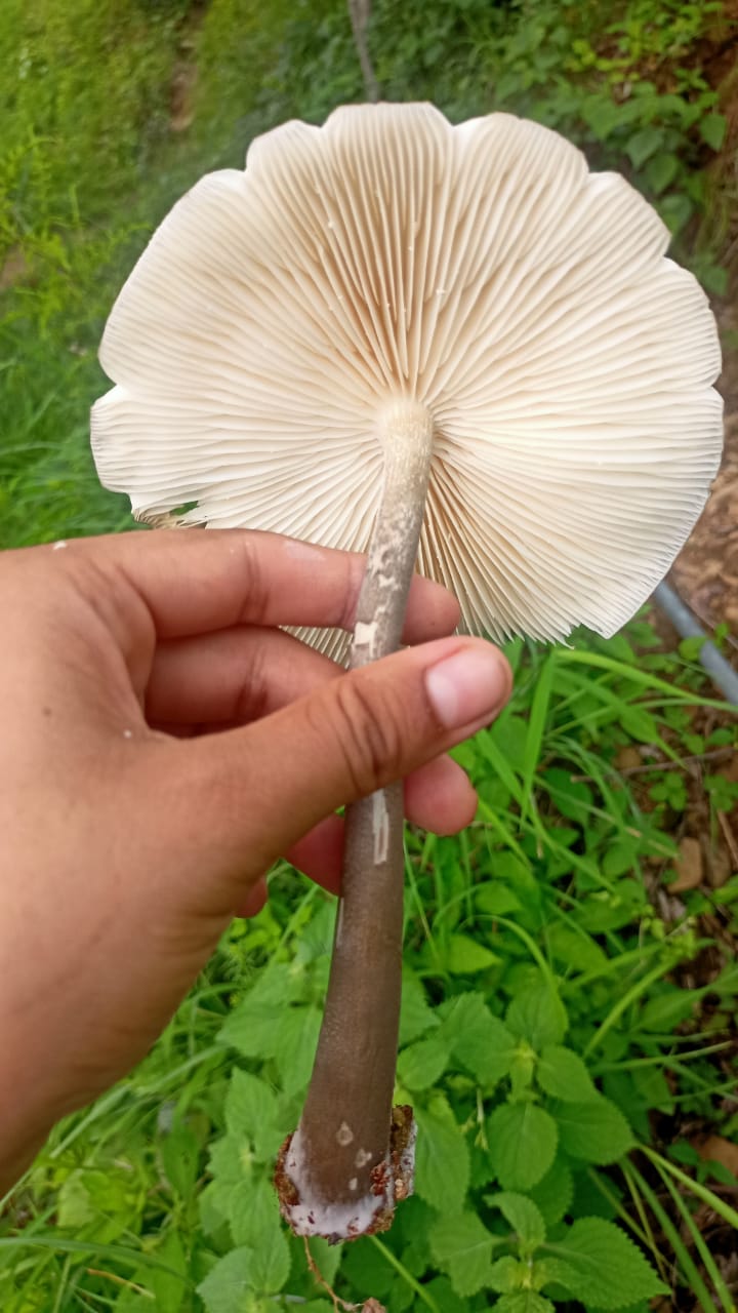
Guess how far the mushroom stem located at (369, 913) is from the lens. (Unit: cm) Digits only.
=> 15.9
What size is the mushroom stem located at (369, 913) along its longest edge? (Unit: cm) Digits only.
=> 15.2
